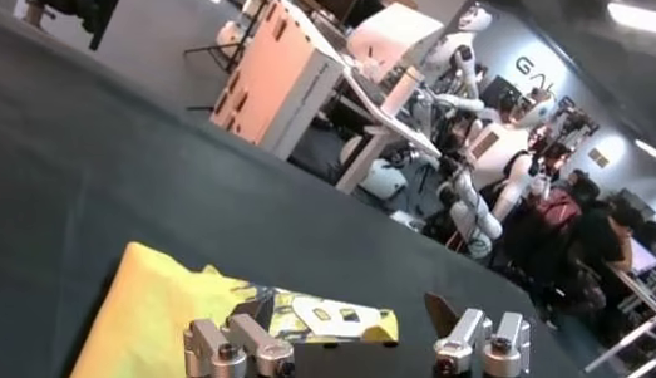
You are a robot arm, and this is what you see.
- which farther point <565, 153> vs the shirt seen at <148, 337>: Point <565, 153>
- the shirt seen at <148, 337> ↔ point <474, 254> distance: 2.33 m
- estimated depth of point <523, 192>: 2.06 m
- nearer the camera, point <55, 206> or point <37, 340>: Point <37, 340>
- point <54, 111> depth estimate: 0.42 m
